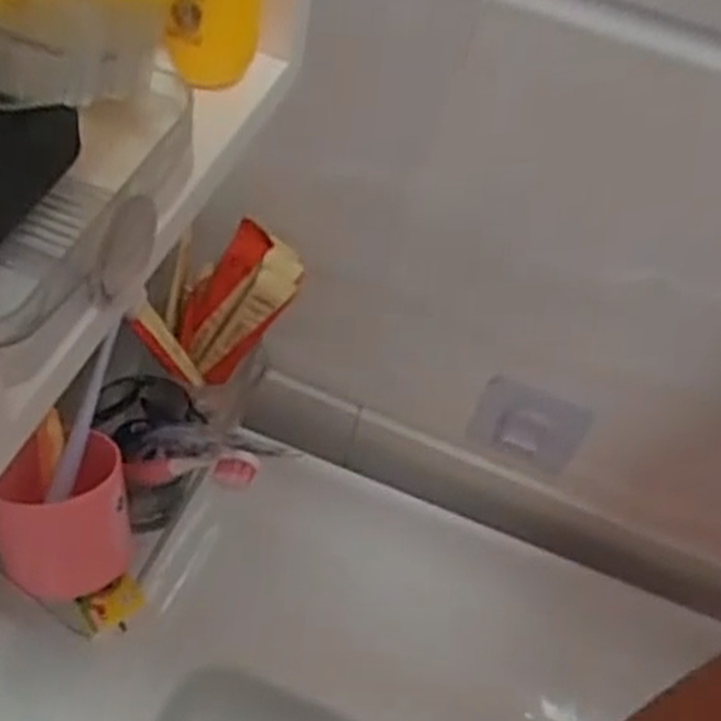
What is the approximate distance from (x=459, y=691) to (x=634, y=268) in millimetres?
297

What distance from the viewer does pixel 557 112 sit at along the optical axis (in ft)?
1.658

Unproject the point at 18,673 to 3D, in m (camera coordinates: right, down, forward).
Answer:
(-0.210, 0.191, 0.541)

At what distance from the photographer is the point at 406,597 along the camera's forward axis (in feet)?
2.181

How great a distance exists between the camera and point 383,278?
602 mm

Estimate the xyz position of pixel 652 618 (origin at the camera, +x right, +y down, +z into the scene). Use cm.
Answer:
(19.5, 17.6, 65.2)

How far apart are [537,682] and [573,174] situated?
328 mm

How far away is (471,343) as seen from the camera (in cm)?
61.0

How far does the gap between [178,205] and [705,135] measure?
25.3cm

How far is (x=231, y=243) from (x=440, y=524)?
244mm

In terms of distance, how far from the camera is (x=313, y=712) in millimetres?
619

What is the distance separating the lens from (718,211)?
0.506 m

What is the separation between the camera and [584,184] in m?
0.526

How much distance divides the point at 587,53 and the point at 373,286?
7.01 inches

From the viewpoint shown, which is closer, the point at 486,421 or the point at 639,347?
the point at 639,347

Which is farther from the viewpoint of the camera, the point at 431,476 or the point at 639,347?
the point at 431,476

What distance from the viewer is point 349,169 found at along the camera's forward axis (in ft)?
1.861

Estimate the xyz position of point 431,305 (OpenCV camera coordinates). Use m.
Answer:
(0.040, -0.029, 0.602)

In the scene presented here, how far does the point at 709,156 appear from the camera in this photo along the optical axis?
0.486 m

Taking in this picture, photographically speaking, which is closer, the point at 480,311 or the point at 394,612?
the point at 480,311

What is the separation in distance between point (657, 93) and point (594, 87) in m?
0.028
